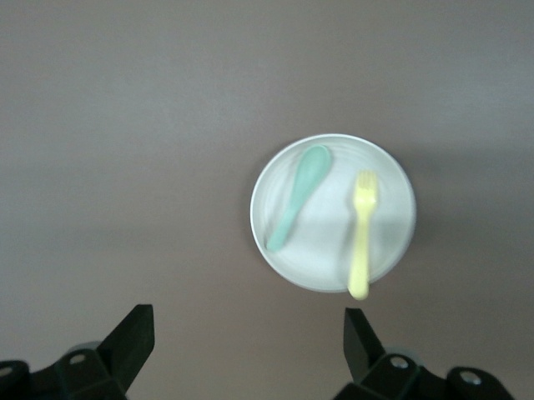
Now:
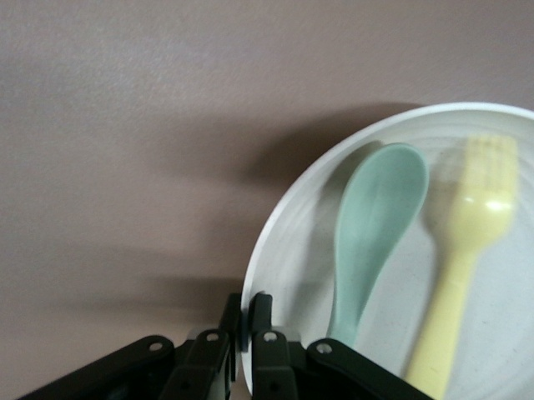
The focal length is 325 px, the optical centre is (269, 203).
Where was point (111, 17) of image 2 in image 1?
[208, 95]
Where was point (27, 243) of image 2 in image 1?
[188, 182]
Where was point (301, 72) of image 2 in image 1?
[276, 99]
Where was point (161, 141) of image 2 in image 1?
[230, 134]
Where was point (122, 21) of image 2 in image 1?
[212, 96]
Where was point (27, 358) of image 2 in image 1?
[192, 230]
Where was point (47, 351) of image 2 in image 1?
[199, 226]
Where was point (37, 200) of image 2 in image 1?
[190, 164]
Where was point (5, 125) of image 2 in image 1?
[178, 139]
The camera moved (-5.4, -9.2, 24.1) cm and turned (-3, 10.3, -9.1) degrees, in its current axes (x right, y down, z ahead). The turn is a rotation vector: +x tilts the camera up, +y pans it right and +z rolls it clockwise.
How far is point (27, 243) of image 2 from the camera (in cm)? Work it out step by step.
Same point in image 1: (188, 182)
Lens distortion: small
Corrected for the turn = (188, 182) rotated by (3, -10.3, 9.1) degrees = (128, 145)
Shift in x = 128 − 27 = 101 px
Pixels from centre = 128 − 269 = -141 px
Depth = (focal length × move right − pixels from centre × move ahead) / shift = (325 × (-5.4) − (-141) × 24.1) / 101 = (-1755 − (-3398.1)) / 101 = 1643.1 / 101 = 16.3 cm
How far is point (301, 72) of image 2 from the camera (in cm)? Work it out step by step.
Same point in image 1: (276, 99)
Lens distortion: small
Corrected for the turn = (276, 99) rotated by (3, -10.3, 9.1) degrees = (235, 77)
Shift in x = 235 − 301 = -66 px
Pixels from centre = 235 − 269 = -34 px
Depth = (focal length × move right − pixels from centre × move ahead) / shift = (325 × (-5.4) − (-34) × 24.1) / (-66) = (-1755 − (-819.4)) / (-66) = -935.6 / (-66) = 14.2 cm
